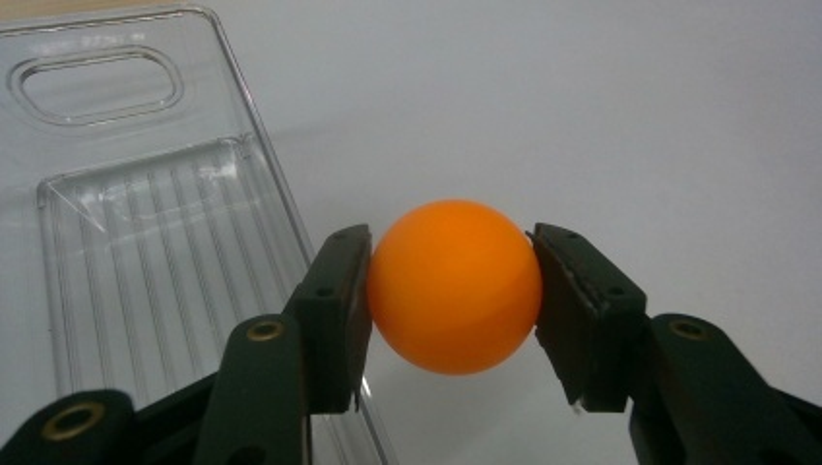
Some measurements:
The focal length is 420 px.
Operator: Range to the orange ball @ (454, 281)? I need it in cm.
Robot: The orange ball @ (454, 281) lies at roughly 7.9 cm from the camera.
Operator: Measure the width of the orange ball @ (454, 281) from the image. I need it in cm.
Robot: Side to side, the width of the orange ball @ (454, 281) is about 3.5 cm.
